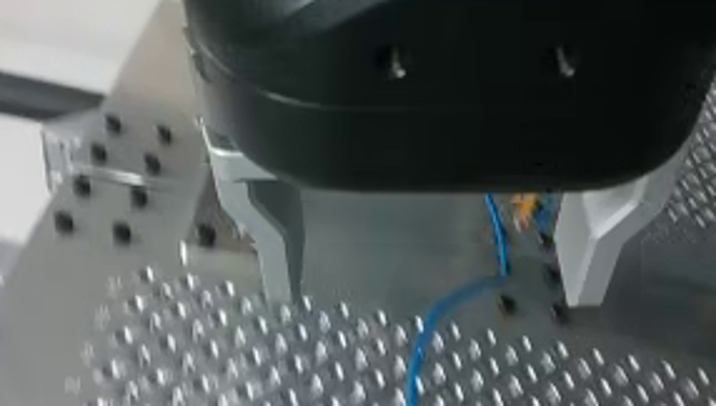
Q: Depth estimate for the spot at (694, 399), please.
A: Around 0.392 m
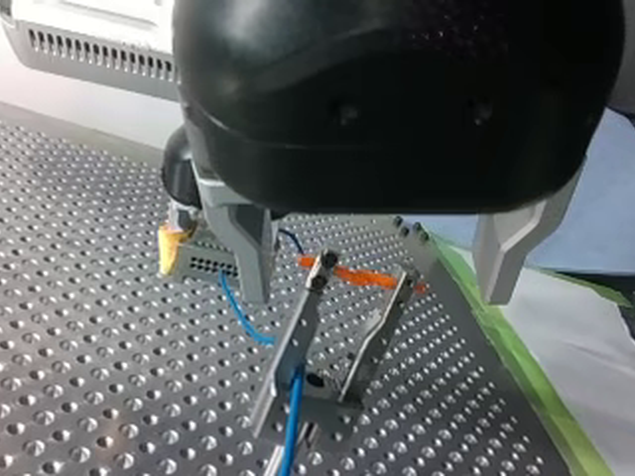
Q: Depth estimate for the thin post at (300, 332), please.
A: Around 0.166 m
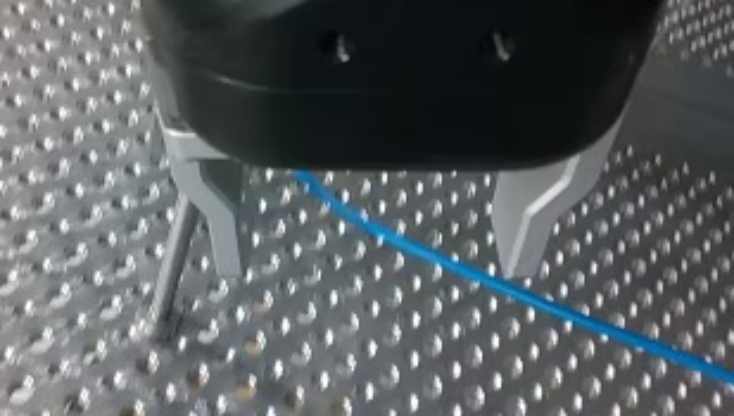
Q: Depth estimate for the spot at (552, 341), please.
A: Around 0.355 m
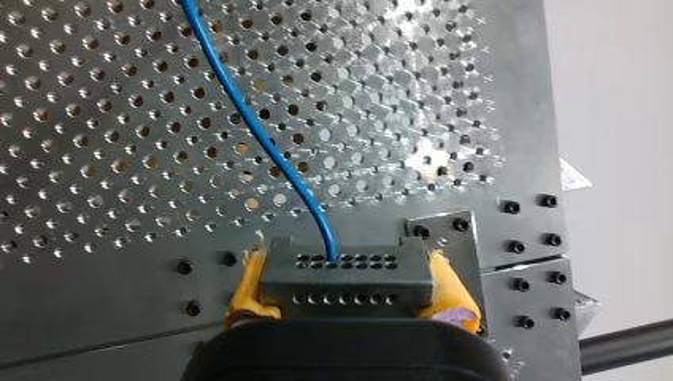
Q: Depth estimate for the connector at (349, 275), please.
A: Around 0.111 m
